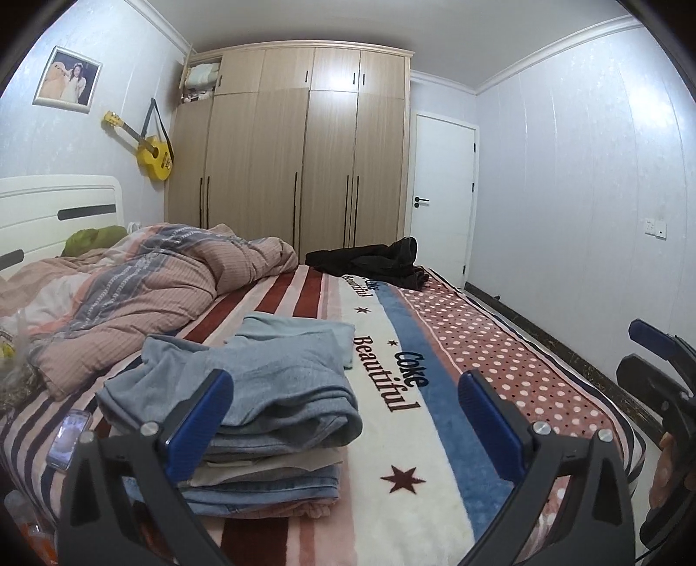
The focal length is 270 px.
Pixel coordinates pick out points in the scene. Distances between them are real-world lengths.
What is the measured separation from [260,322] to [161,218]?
6.883 feet

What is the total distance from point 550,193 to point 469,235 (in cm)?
136.0

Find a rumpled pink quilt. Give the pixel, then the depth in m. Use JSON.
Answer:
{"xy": [144, 287], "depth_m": 0.638}

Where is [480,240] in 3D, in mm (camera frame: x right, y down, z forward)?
(1544, -607, 2766)

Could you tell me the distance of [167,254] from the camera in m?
0.762

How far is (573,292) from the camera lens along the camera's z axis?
1.422m

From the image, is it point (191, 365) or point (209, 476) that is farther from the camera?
point (191, 365)

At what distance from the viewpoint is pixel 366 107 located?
187.4 cm

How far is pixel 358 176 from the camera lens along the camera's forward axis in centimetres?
207.1

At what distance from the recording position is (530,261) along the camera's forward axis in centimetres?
193.6

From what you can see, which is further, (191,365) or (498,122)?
(498,122)

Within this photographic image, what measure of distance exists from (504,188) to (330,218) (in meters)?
1.789

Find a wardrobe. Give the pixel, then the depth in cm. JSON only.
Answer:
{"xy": [304, 152], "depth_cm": 195.7}

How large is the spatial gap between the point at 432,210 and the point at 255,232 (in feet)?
6.251

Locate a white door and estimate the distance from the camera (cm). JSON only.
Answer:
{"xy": [440, 191], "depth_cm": 272.9}

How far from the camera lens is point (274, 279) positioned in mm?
1173

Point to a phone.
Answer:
[67, 435]

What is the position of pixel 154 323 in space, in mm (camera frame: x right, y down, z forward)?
(-519, 83, 585)

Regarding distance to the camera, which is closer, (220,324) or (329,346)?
(329,346)

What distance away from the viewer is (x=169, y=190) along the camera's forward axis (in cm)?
191.1

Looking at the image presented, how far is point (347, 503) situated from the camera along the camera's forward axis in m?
0.246
